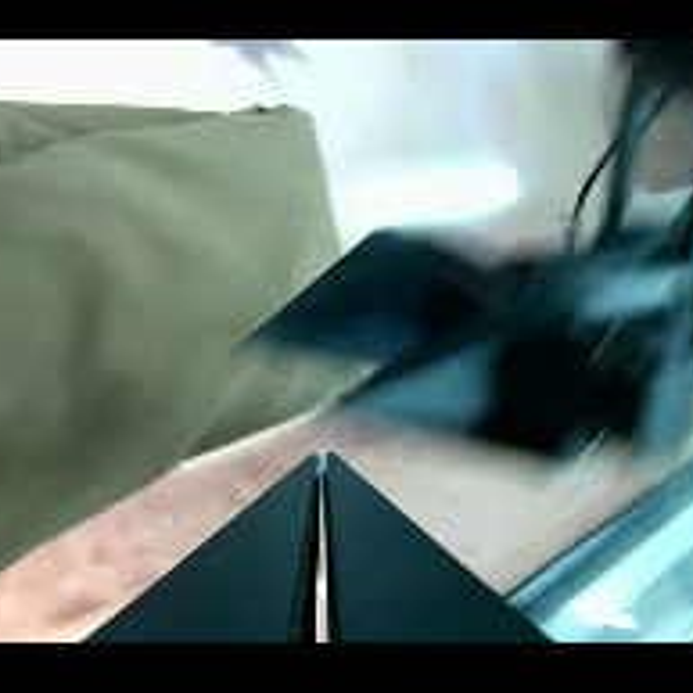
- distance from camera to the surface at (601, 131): 84.0cm
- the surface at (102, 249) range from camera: 44.2cm
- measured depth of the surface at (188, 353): 47.6cm
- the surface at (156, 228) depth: 46.7cm
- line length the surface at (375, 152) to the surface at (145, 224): 20.6cm
